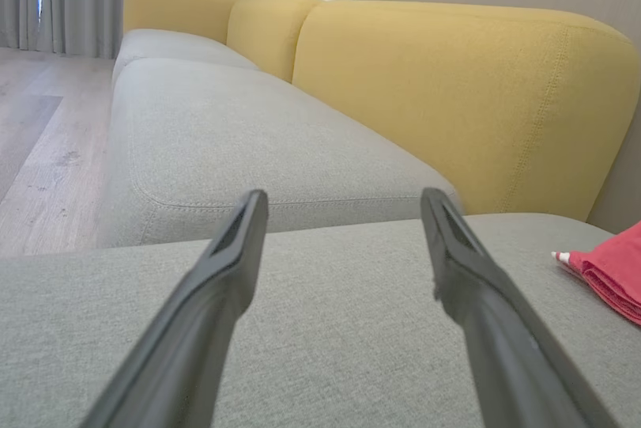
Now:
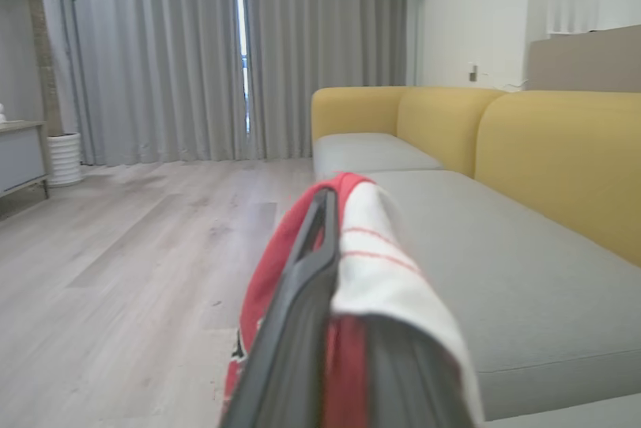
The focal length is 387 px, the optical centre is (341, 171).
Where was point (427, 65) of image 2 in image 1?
out of view
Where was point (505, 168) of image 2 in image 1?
[316, 72]
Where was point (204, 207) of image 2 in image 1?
out of view
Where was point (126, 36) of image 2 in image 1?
out of view
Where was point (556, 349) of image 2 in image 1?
[298, 191]
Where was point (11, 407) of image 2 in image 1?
out of view
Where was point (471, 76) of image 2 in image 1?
out of view
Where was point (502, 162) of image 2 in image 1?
[314, 66]
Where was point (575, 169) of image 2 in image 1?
[371, 66]
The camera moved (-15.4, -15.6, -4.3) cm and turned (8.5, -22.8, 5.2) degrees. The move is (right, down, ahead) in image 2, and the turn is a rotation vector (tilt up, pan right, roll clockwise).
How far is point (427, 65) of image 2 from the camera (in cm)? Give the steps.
Match in image 1: out of view, so can't triangulate
Depth by eye ~ 301.2 cm
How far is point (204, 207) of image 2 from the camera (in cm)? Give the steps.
Match in image 1: out of view, so can't triangulate
Depth by eye ~ 222.4 cm
